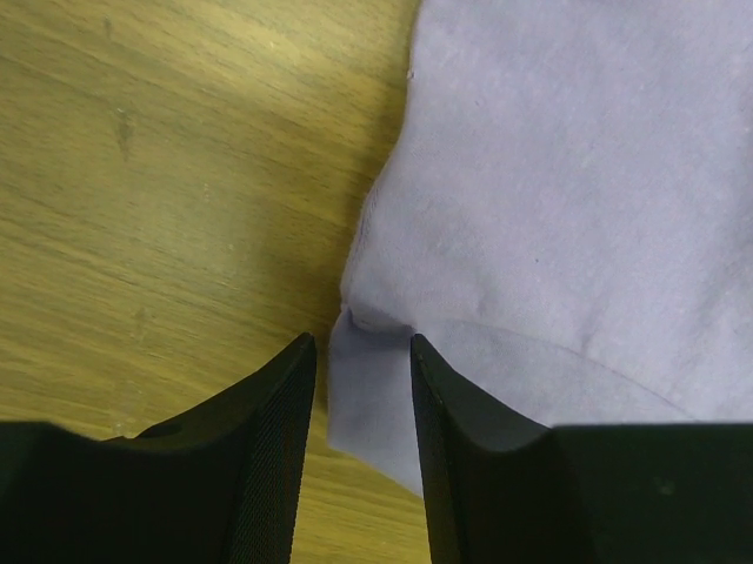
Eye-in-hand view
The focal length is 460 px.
Question: What is the fingertip distance to the cloth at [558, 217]? Measure in centimetres.
Answer: Approx. 7.6 cm.

